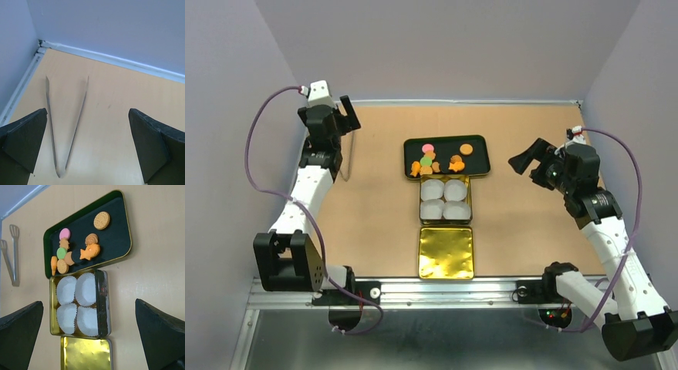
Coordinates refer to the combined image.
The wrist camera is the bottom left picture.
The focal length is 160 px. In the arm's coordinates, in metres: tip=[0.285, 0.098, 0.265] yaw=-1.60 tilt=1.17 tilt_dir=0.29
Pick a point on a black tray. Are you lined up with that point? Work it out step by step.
Black tray: pixel (115, 233)
Where the gripper would land if lowered straight down: (159, 308)
Error right in the picture ~ -0.089 m
Error up in the picture ~ 0.193 m
Picture right, in the arm's axes = (cos(yaw), sin(yaw)) = (cos(-1.60), sin(-1.60)) = (-0.029, -1.000)
Picture up, in the arm's axes = (-sin(yaw), cos(yaw)) = (1.000, -0.029)
Move = error right * picture right + error up * picture up = -0.089 * (-0.029, -1.000) + 0.193 * (1.000, -0.029) = (0.196, 0.083) m
New position = tip + move = (0.285, 0.098) + (0.196, 0.083) = (0.481, 0.181) m
Distance to move = sqrt(0.196**2 + 0.083**2) = 0.213 m
Lined up (within 0.02 m)? 0.213 >= 0.02, so no
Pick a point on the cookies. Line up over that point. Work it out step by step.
Cookies: pixel (89, 251)
Where the gripper would land if lowered straight down: (159, 308)
Error right in the picture ~ -0.158 m
Error up in the picture ~ 0.153 m
Picture right, in the arm's axes = (cos(yaw), sin(yaw)) = (cos(-1.60), sin(-1.60)) = (-0.029, -1.000)
Picture up, in the arm's axes = (-sin(yaw), cos(yaw)) = (1.000, -0.029)
Move = error right * picture right + error up * picture up = -0.158 * (-0.029, -1.000) + 0.153 * (1.000, -0.029) = (0.158, 0.154) m
New position = tip + move = (0.285, 0.098) + (0.158, 0.154) = (0.443, 0.252) m
Distance to move = sqrt(0.158**2 + 0.154**2) = 0.221 m
Already lined up (within 0.02 m)? 0.221 >= 0.02, so no
